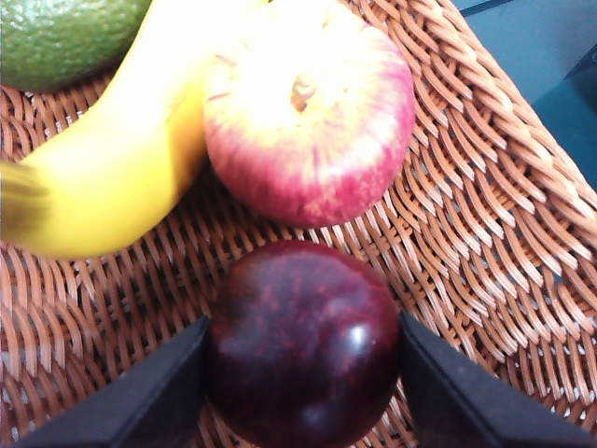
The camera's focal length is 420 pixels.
The wicker basket seen at [486, 214] and the point at [474, 385] are 76 mm apart.
The estimated depth of the plum seen at [304, 341] from the camera is 96 mm.
The yellow banana seen at [112, 169] is at a depth of 119 mm.
